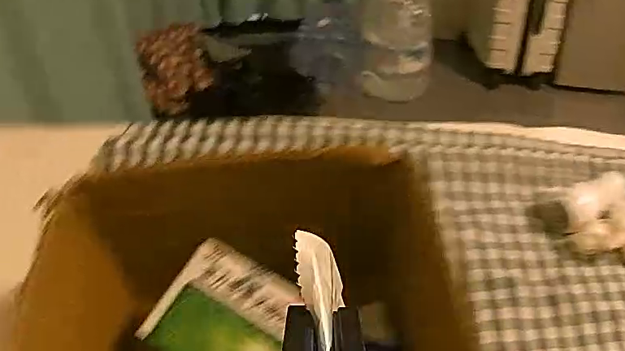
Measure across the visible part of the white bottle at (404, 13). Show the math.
Actual size ≈ 21.9 cm
Edges: (362, 13), (430, 13)
Size in pixels = 430 - 362 = 68 px
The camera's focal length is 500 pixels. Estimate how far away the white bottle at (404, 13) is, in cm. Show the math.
Depth = focal length * actual size / size in pixels = 500 * 21.9 / 68 = 161.0 cm
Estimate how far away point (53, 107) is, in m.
0.947
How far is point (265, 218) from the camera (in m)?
0.326
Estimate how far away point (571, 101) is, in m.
1.707
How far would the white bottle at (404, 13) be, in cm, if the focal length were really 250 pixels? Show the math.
Depth = focal length * actual size / size in pixels = 250 * 21.9 / 68 = 80.5 cm
